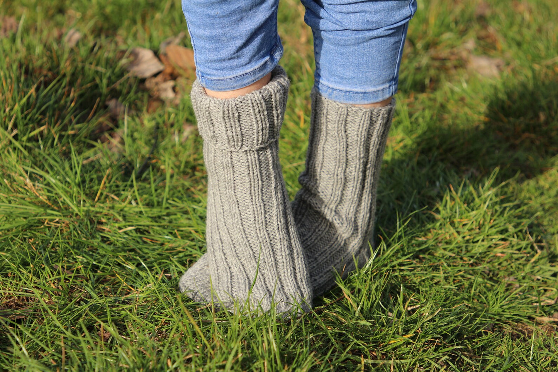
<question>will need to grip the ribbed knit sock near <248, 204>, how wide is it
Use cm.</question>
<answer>I'd say 9.6 centimeters.</answer>
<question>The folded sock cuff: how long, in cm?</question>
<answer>I'd guess 10.0 centimeters.</answer>
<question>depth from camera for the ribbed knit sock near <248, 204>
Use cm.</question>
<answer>About 80.5 centimeters from the camera.</answer>
